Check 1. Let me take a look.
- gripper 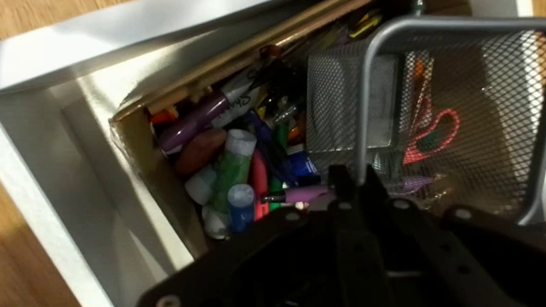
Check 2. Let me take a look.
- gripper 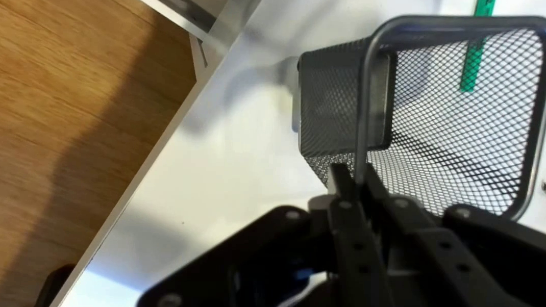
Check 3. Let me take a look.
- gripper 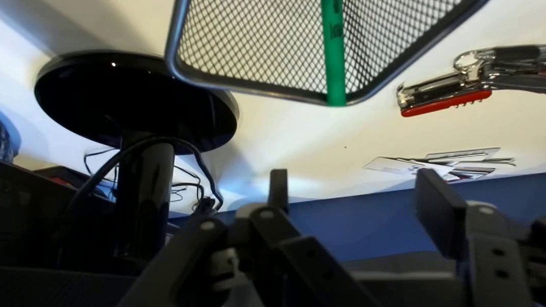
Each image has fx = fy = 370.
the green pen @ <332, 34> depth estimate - 18 cm
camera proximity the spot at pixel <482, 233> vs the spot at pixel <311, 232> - the spot at pixel <482, 233>
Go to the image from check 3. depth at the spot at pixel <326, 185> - 67 cm
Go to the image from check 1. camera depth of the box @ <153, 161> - 22 cm
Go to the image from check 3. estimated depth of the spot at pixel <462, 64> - 34 cm
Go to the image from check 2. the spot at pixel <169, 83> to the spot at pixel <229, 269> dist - 94 cm
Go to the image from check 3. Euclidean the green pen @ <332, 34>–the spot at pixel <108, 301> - 25 cm
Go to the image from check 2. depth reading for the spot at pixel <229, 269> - 10 cm
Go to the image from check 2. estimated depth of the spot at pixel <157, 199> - 28 cm
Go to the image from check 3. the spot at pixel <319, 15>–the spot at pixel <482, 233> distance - 13 cm
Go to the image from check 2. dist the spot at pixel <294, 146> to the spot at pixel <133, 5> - 77 cm
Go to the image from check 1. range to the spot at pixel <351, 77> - 22 cm
